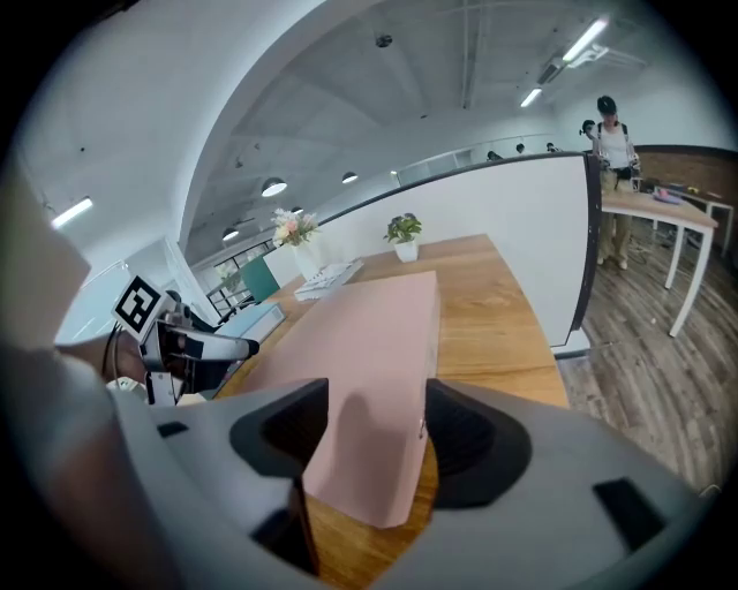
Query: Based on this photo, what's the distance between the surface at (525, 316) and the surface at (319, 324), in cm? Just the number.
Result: 29.1
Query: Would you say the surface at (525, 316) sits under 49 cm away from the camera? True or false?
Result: True.
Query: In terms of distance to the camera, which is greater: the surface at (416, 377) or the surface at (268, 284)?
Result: surface at (268, 284)
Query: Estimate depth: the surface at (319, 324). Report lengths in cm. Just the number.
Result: 21.1
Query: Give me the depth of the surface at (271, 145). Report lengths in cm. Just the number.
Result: 277.8
